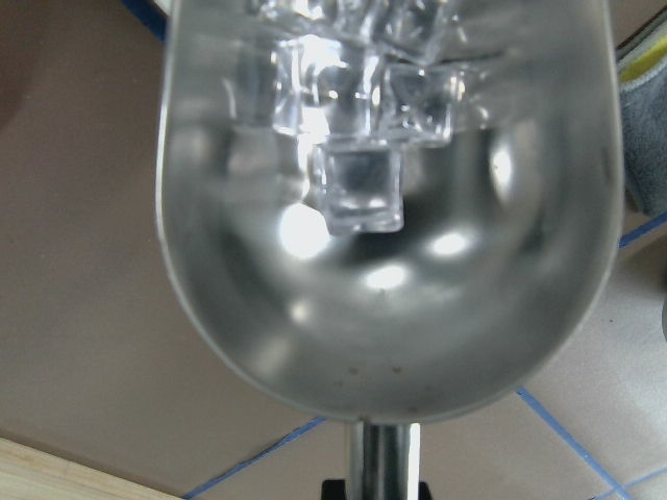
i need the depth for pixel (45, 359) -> 0.358 m
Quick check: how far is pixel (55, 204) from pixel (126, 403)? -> 0.191 m
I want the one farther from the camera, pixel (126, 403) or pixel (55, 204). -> Pixel (126, 403)
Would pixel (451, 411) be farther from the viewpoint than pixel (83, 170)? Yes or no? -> No
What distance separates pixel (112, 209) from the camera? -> 0.291 m
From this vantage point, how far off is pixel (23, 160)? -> 0.267 m
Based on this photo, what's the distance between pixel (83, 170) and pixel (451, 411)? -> 0.242 m
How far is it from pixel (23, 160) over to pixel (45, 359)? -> 0.166 m
